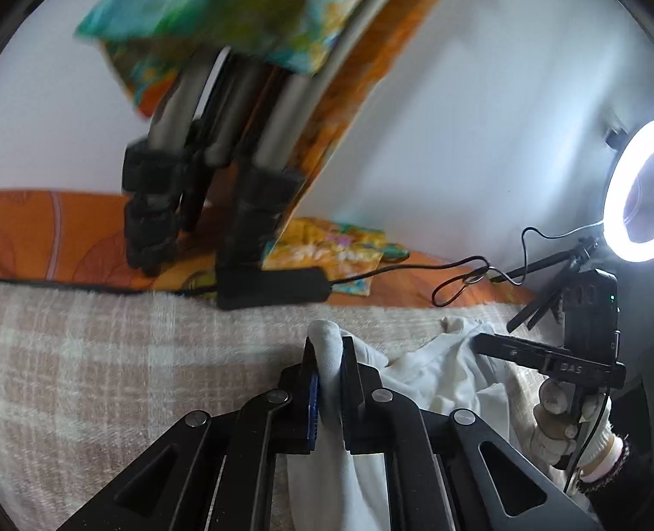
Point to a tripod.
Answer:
[259,201]

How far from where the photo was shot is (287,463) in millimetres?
94

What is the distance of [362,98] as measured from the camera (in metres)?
0.097

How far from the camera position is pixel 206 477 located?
0.050 m

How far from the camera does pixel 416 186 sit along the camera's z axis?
0.210m

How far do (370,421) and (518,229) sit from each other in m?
0.347

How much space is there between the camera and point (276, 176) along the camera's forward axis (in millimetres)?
111

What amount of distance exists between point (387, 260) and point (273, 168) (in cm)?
14.6

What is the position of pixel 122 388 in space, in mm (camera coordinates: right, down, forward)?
(-86, 50, 79)

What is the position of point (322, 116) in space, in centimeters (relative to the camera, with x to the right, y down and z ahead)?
(-0.2, -6.4, 10.2)

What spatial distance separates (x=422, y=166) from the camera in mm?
194

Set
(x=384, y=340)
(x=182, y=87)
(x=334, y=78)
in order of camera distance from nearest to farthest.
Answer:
(x=182, y=87) < (x=334, y=78) < (x=384, y=340)

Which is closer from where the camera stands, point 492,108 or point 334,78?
point 334,78

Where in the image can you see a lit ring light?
(641, 210)

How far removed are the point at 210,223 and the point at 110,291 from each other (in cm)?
7.9

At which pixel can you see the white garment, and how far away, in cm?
(330,348), 10.7 cm

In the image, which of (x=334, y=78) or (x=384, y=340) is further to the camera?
(x=384, y=340)

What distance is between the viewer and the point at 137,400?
0.080 m

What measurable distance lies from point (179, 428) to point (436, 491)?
0.070 m

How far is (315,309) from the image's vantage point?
0.162 metres
